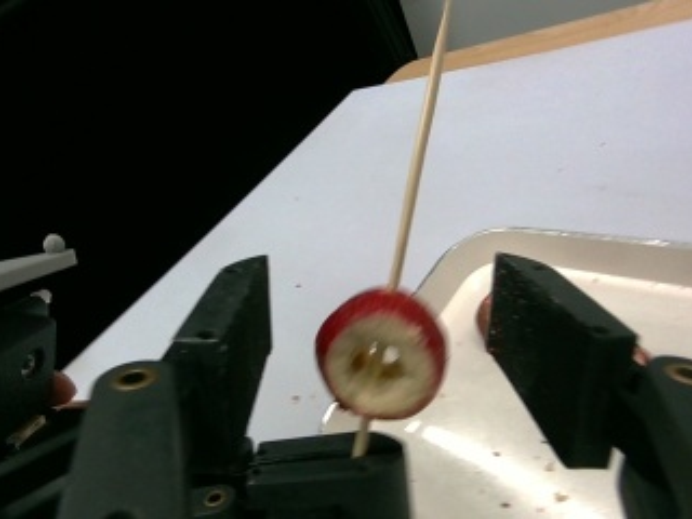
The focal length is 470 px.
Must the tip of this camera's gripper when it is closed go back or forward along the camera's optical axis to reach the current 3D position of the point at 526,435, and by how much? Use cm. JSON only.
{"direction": "forward", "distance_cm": 6.6}

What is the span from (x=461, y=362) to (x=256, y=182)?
3.846ft

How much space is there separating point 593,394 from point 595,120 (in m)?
0.28

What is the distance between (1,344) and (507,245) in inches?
8.49

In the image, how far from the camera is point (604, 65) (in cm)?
33.9

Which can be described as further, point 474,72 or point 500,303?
point 474,72

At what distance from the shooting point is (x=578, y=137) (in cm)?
29.6

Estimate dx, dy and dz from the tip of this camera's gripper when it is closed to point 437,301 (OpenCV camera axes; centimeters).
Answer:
(4.1, 1.4, 13.6)

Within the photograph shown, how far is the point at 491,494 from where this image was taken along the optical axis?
170mm

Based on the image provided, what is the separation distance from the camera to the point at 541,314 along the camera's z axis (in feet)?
0.28

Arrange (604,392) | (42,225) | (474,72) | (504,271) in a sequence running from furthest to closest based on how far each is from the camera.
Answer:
(42,225), (474,72), (504,271), (604,392)

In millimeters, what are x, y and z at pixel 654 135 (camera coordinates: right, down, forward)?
(171, -69, 261)

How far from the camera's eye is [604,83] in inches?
12.73

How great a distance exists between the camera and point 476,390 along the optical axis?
20.3 cm

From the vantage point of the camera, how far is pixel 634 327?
0.19 m

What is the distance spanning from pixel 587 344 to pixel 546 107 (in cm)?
31.3

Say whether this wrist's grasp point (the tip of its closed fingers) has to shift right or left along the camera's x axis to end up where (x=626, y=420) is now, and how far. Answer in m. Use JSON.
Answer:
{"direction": "right", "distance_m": 0.035}

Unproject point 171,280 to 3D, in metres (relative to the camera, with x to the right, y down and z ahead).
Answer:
(-0.176, 0.021, 0.470)

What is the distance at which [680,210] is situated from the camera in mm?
217

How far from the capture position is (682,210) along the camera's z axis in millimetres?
217

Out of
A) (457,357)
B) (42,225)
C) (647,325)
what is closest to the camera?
(647,325)

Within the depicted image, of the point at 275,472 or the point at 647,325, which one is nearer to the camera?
the point at 275,472

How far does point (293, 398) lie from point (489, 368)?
0.11m

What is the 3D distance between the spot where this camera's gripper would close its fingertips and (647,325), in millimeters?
133

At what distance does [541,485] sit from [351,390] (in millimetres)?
98

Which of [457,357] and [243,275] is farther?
[457,357]

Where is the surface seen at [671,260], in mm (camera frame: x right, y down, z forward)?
(129, 0, 187)
